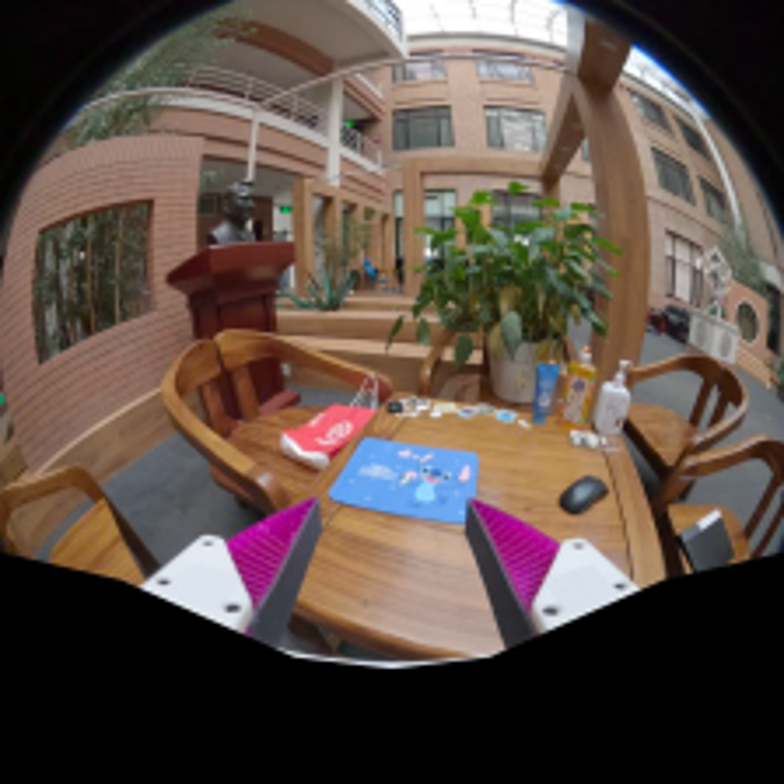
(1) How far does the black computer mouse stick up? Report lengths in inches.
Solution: I'd say 1.5 inches.
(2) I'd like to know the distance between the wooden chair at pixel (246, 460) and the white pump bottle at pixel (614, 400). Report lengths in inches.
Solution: Roughly 35.2 inches.
